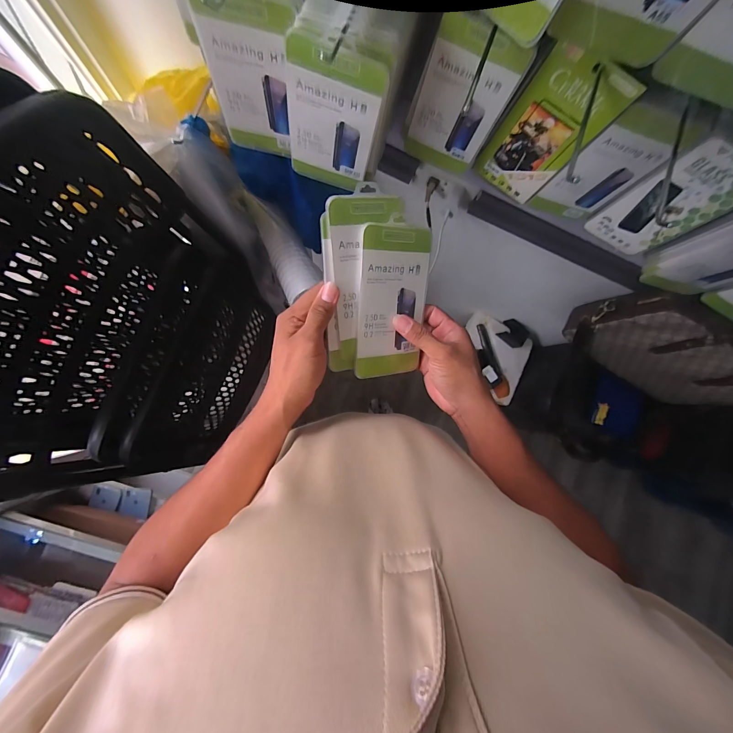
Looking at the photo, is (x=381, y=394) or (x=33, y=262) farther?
(x=381, y=394)

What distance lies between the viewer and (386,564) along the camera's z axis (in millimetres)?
176

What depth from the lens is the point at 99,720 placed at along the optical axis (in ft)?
0.470

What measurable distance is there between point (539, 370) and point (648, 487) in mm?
1027

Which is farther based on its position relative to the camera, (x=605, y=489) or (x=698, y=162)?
(x=605, y=489)

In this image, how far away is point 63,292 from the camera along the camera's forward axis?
512mm

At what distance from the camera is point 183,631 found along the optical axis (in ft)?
0.519

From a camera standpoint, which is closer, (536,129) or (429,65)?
(429,65)

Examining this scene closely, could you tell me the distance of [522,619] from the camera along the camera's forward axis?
0.154 metres

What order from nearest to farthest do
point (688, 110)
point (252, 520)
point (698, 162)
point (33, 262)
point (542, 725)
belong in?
point (542, 725)
point (252, 520)
point (688, 110)
point (698, 162)
point (33, 262)

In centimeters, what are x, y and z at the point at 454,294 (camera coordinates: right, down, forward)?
(29.0, -23.8, 110.2)

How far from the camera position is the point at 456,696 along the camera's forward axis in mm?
126

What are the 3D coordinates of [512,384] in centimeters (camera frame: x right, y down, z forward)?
(49.5, 6.0, 113.1)

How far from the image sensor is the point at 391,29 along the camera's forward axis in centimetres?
27.1

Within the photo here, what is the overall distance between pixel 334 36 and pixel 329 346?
259 millimetres

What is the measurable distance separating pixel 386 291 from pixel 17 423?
55.4cm

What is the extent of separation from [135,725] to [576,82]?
530 mm

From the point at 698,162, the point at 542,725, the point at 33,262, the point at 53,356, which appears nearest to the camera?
the point at 542,725

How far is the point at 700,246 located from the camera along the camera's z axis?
0.406 m

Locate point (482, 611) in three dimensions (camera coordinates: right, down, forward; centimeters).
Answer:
(5.4, 11.4, 15.5)

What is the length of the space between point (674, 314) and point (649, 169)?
0.342 m

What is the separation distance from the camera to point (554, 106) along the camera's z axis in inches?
13.30

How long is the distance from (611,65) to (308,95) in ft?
0.871
